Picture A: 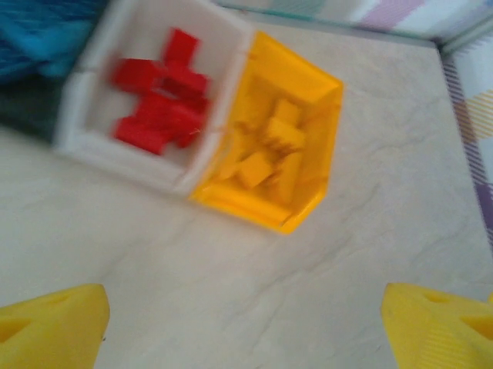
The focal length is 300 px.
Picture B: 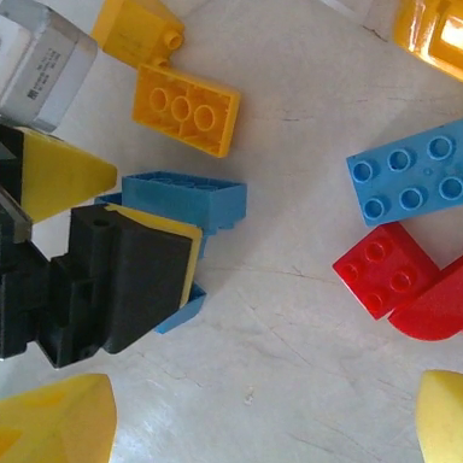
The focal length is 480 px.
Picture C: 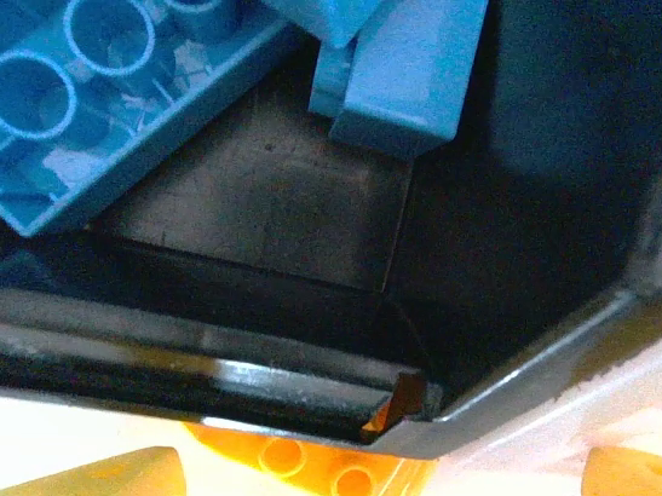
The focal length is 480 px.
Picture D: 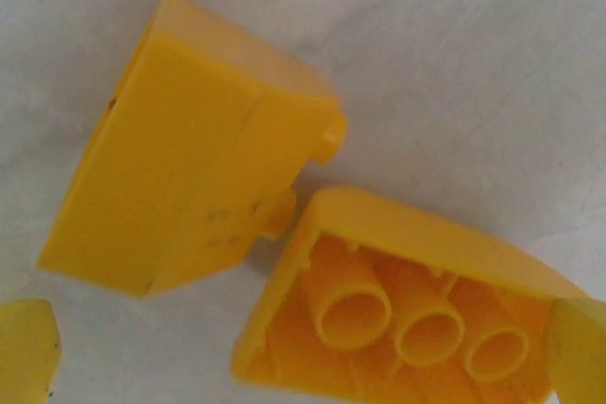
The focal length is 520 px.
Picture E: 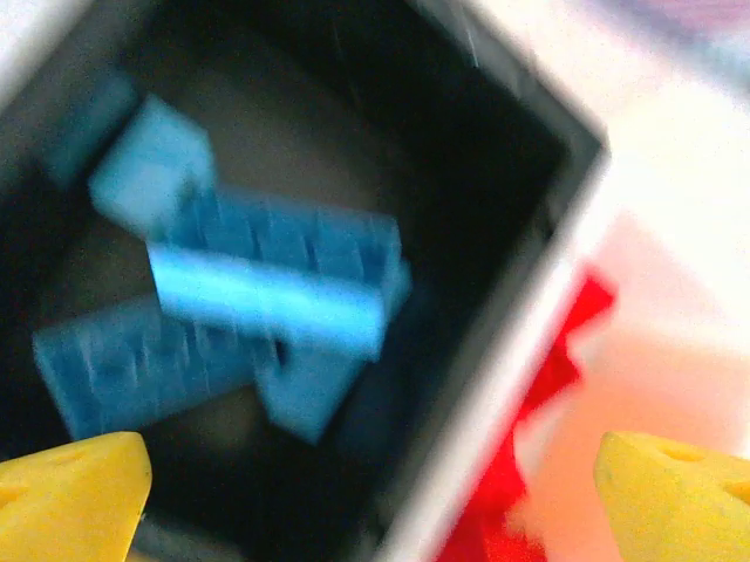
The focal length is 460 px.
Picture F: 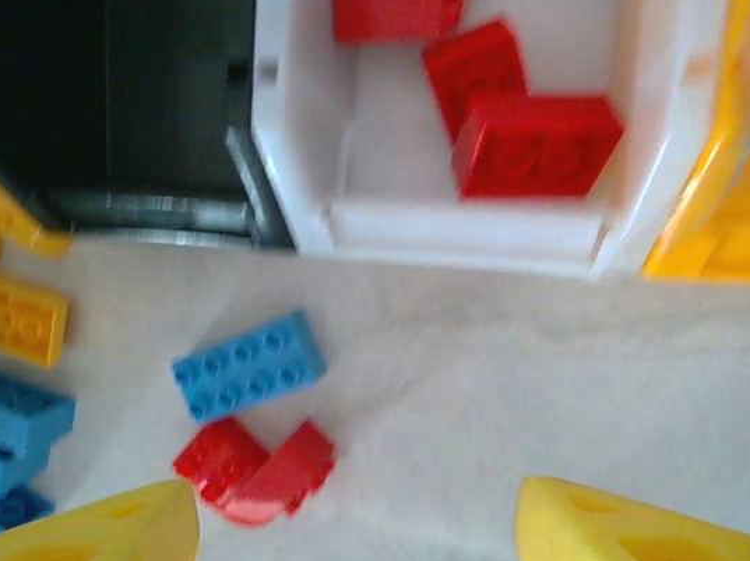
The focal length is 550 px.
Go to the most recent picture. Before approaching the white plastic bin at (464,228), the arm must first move 1.5 inches right and 0.5 inches up.
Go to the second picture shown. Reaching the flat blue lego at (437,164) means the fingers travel 2.7 inches right, 0.4 inches up and 4.3 inches forward.
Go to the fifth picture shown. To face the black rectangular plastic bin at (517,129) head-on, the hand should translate 1.7 inches right and 2.1 inches up.
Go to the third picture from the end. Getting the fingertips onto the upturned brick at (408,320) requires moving 0.7 inches right, 0.2 inches up and 0.1 inches back.
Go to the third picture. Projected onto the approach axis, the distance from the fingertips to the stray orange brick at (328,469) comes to 0.4 inches.
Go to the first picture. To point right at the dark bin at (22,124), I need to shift 8.0 inches left and 0.1 inches up.
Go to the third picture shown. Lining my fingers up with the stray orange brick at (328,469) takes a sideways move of 0.5 inches left.
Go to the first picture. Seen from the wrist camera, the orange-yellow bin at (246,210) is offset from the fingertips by 0.2 inches right.
